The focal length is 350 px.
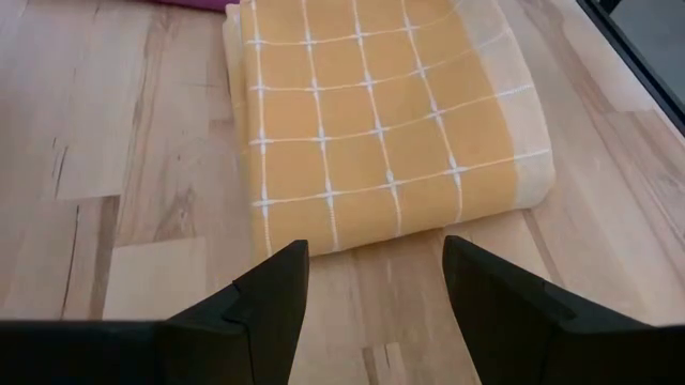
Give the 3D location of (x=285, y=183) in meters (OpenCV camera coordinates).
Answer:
(-0.030, -0.006, 0.172)

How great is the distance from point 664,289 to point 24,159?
0.358 meters

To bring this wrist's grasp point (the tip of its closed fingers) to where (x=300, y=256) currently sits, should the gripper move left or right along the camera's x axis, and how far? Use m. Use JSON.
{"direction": "left", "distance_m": 0.022}

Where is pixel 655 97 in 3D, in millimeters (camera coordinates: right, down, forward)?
(233, -74, 258)

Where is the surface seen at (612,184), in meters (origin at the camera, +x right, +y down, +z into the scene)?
(0.167, -0.007, 0.215)

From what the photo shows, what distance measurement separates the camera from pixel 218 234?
0.181 metres

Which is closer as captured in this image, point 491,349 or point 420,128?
point 491,349

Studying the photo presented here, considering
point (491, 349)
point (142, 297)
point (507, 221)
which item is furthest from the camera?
point (507, 221)

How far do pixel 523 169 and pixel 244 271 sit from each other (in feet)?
0.491

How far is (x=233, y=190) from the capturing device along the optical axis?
19.4cm

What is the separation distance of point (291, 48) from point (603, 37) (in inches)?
10.49

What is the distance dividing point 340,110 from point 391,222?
7.1 centimetres

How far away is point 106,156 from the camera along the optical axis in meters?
0.199

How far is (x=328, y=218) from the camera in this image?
0.546 ft

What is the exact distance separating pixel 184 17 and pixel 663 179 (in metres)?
0.353

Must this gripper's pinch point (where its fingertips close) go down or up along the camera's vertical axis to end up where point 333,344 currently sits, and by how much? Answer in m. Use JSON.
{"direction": "down", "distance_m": 0.049}

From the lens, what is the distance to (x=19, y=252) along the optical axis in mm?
169

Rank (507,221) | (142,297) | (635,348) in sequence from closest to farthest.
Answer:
(635,348), (142,297), (507,221)

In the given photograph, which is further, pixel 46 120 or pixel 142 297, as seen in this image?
pixel 46 120

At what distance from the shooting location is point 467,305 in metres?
0.088

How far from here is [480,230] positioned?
0.192 meters

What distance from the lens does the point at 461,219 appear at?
180 mm

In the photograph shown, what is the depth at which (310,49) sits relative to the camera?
213 millimetres

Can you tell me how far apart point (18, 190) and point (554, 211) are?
299 mm

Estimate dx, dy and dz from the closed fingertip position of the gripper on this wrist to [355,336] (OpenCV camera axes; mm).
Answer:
(-5, 46, 51)

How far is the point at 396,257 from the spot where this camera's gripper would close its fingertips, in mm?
75

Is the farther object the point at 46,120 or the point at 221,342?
the point at 46,120
